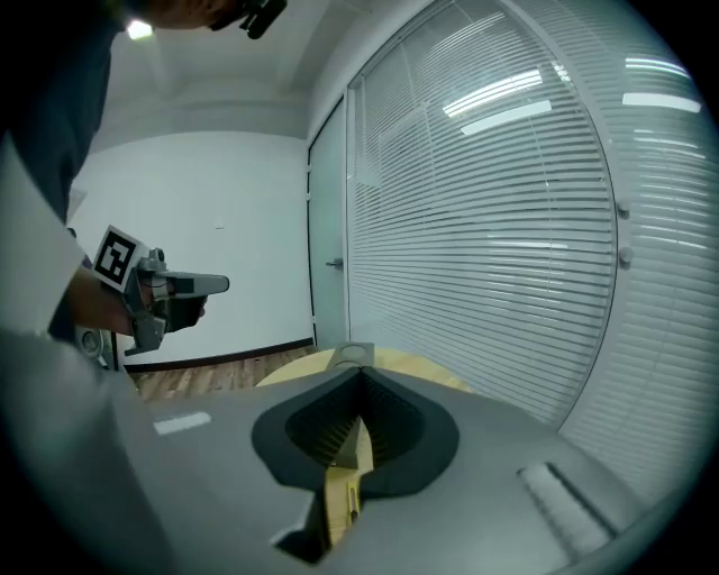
(1) depth check: the point at <281, 292> vs the box at <349, 357>, which is farther
A: the point at <281, 292>
B: the box at <349, 357>
Solution: A
(2) Give me the range from the camera to the point at <294, 253>.
A: 1.18 meters
B: 1.68 meters
C: 2.39 meters
Solution: B
(3) Straight-line distance, the point at <369, 257> to the point at <281, 292>?
A: 0.65 meters
B: 2.34 meters
C: 1.23 meters
Solution: C
(4) Which has the larger depth value, the point at <369, 257> or the point at <330, 128>?
A: the point at <369, 257>
B: the point at <330, 128>
Solution: B
(5) Order the point at <416, 264> and the point at <320, 340> by distance to the camera: which is closest?
A: the point at <320, 340>
B: the point at <416, 264>
Solution: B
